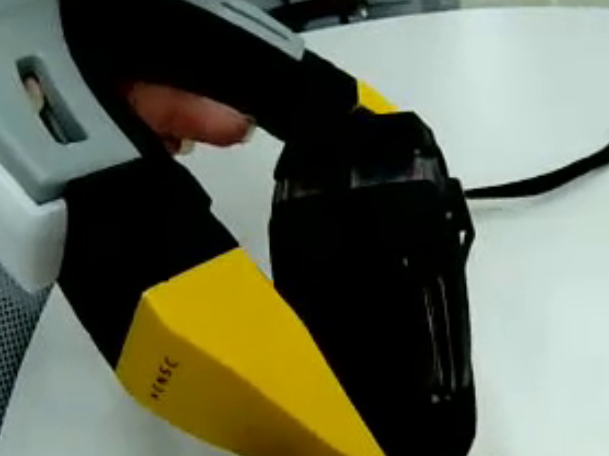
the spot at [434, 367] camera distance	10 cm
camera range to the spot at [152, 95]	14 cm
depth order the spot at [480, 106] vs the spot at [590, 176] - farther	The spot at [480, 106]
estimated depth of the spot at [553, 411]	13 cm
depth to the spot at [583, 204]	19 cm
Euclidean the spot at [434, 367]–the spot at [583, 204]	14 cm
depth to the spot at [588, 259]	16 cm
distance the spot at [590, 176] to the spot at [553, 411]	13 cm
